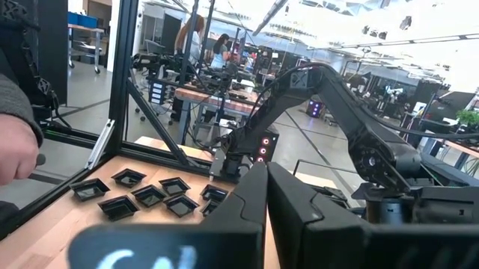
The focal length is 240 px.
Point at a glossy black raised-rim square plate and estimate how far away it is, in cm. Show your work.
Position in the image: (175, 187)
Opposite edges: (163, 188), (186, 183)
Apparent size = sqrt((186 - 163)^2 + (188 - 183)^2) = 24 px
Real size ≈ 5.8 cm
Distance from the camera = focal length * real size / apparent size = 240 * 5.8 / 24 = 58.0 cm
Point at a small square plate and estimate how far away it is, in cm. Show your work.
Position in the image: (182, 205)
Opposite edges: (171, 197), (191, 212)
Apparent size = sqrt((191 - 171)^2 + (212 - 197)^2) = 25 px
Real size ≈ 6.0 cm
Distance from the camera = focal length * real size / apparent size = 240 * 6.0 / 25 = 57.6 cm
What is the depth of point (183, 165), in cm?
72.1
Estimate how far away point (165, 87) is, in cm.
194.1
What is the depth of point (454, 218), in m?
0.26
